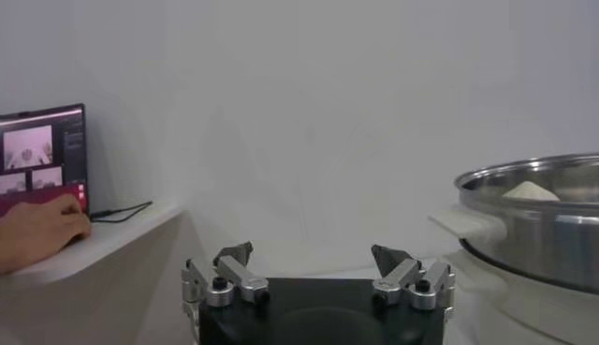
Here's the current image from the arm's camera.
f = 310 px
[request] What's nearer the camera in this picture, the spot at <145, 202> or the bun at <531, 190>?
(1) the spot at <145, 202> (2) the bun at <531, 190>
[reply] (2) the bun at <531, 190>
[request] how far away is the spot at <227, 221> from the bun at <531, 190>
(1) 1029 mm (2) 3528 mm (3) 1906 mm (4) 556 mm
[reply] (4) 556 mm
[request] For this image, determine the depth of the spot at <350, 54>.
(1) 642 mm (2) 350 mm (3) 2161 mm (4) 1178 mm
[reply] (1) 642 mm
[request] i need the depth for the spot at <146, 200>
(1) 412 mm (2) 693 mm (3) 1166 mm
[reply] (2) 693 mm
[request] Which is farther away in this picture, the spot at <542, 182> or the spot at <340, 102>?
(1) the spot at <542, 182> (2) the spot at <340, 102>
[reply] (2) the spot at <340, 102>
[request] Distance of the spot at <227, 221> from the lens?
(1) 1363 mm (2) 349 mm (3) 2696 mm (4) 689 mm
[reply] (4) 689 mm
